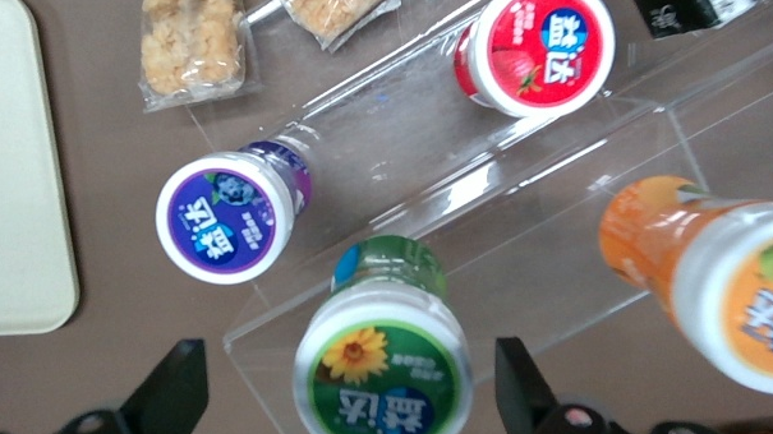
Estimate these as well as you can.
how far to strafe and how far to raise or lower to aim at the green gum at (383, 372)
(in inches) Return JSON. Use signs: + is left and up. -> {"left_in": -0.4, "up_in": -0.2}
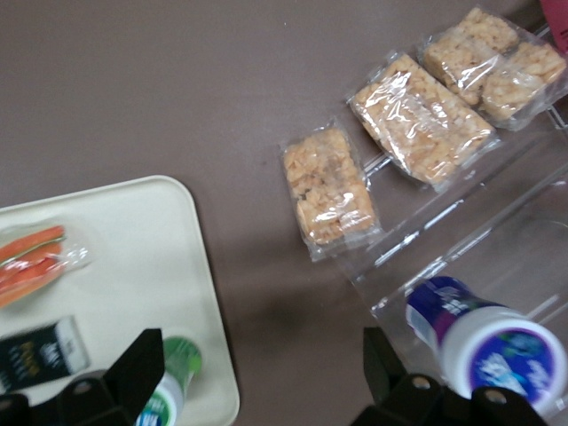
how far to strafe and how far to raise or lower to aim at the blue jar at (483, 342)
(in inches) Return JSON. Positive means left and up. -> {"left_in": -4.2, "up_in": -0.5}
